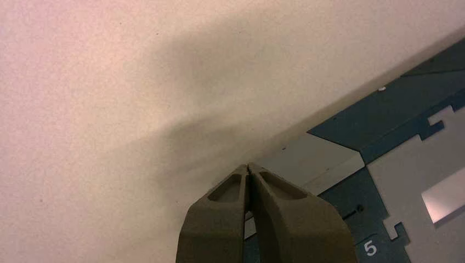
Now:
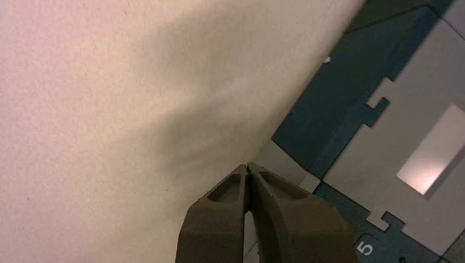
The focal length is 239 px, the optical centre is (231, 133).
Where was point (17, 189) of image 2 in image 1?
[32, 190]
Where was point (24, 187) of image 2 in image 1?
[39, 189]
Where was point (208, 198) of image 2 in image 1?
on the gripper
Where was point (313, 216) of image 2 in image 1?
on the gripper
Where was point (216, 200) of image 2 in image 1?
on the gripper
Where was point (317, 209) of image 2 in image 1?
on the gripper
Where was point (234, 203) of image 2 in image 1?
on the gripper
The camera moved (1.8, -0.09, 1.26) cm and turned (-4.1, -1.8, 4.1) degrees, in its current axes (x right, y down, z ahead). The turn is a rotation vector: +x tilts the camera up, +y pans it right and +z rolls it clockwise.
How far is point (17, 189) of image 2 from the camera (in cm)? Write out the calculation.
In image 1: (32, 190)
Lens distortion: small
Without the rotation = (32, 190) rotated by (4.1, 1.8, -4.1) degrees = (51, 184)
Shift in x = 51 - 17 = 34 px
Pixels from centre = 51 - 231 = -180 px
Depth = (focal length × move right - pixels from centre × move ahead) / shift = (239 × 1.8 - (-180) × 1.26) / 34 = (430.2 - (-226.8)) / 34 = 657 / 34 = 19.3 cm
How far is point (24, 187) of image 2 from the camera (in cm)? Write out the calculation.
In image 1: (39, 189)
Lens distortion: small
Without the rotation = (39, 189) rotated by (4.1, 1.8, -4.1) degrees = (58, 183)
Shift in x = 58 - 24 = 34 px
Pixels from centre = 58 - 231 = -173 px
Depth = (focal length × move right - pixels from centre × move ahead) / shift = (239 × 1.8 - (-173) × 1.26) / 34 = (430.2 - (-217.98)) / 34 = 648.18 / 34 = 19.1 cm
